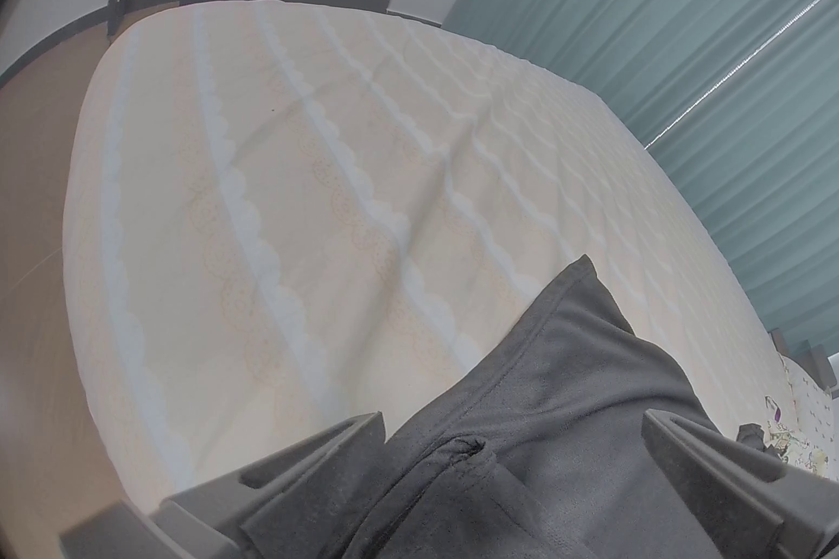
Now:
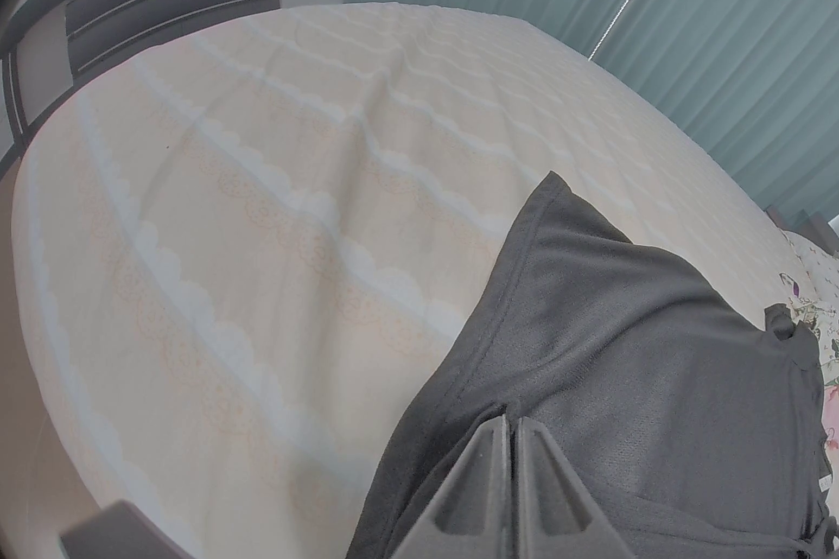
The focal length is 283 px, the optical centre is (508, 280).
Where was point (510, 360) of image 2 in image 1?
[509, 401]
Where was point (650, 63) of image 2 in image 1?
[700, 167]
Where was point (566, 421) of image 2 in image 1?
[538, 465]
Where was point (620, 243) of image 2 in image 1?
[623, 332]
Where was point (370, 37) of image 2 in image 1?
[466, 76]
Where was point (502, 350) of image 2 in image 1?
[505, 391]
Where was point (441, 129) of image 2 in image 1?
[505, 187]
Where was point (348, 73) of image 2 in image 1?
[441, 106]
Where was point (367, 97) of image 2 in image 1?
[453, 137]
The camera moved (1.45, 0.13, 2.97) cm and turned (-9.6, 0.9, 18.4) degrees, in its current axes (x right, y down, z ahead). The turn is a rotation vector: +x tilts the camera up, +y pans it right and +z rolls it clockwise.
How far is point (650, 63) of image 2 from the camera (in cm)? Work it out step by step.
Match in image 1: (700, 167)
Lens distortion: too large to triangulate
Depth by eye ~ 103.4 cm
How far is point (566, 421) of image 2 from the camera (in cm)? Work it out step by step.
Match in image 1: (538, 465)
Lens distortion: too large to triangulate
Depth by eye ~ 12.2 cm
